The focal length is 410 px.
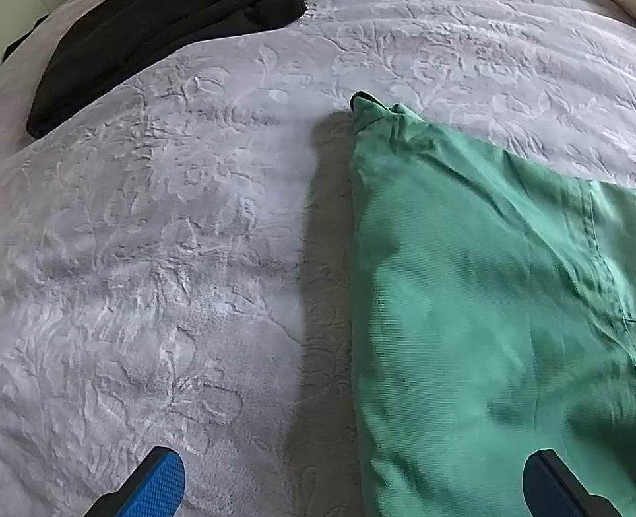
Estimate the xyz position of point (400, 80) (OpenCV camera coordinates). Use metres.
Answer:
(0.074, -0.174, 0.362)

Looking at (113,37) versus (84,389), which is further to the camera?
(113,37)

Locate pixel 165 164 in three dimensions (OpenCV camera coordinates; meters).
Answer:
(-0.143, -0.092, 0.359)

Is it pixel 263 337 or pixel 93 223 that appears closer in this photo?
pixel 263 337

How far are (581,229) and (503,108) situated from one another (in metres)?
0.155

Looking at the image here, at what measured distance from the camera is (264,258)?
29.9 centimetres

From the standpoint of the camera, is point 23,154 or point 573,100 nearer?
point 573,100

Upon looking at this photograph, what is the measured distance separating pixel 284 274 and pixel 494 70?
0.973 feet

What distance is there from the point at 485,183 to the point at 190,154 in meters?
0.254

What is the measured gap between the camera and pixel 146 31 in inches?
16.79

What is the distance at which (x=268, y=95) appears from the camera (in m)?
0.375

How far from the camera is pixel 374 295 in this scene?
0.756ft

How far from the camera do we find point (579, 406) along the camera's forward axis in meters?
0.184

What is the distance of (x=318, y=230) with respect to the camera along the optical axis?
30.3cm

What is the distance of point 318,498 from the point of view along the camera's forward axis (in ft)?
0.710

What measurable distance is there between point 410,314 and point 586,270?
11.9 cm

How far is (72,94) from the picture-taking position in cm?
43.9

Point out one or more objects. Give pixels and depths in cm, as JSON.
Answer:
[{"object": "folded black garment", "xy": [177, 14], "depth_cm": 42.5}, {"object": "lilac bedspread", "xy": [161, 252], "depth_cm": 31.7}, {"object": "green garment", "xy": [505, 345], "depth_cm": 20.8}]
